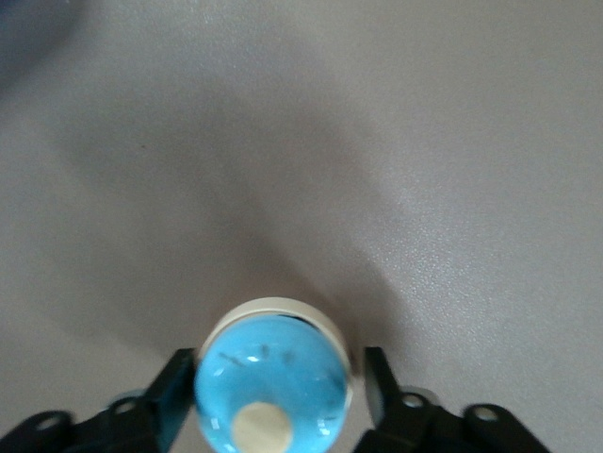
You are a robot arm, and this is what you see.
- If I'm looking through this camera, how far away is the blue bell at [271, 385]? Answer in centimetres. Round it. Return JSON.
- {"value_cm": 12}
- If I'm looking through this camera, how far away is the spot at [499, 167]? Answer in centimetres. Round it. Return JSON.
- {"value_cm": 15}
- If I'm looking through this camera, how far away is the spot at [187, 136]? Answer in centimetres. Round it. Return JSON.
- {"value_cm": 15}
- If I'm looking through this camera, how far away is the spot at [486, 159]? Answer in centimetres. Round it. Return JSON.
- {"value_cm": 15}
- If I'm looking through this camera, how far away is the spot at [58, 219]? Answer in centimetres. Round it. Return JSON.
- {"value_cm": 16}
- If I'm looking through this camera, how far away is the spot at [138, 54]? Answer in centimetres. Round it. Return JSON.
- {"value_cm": 15}
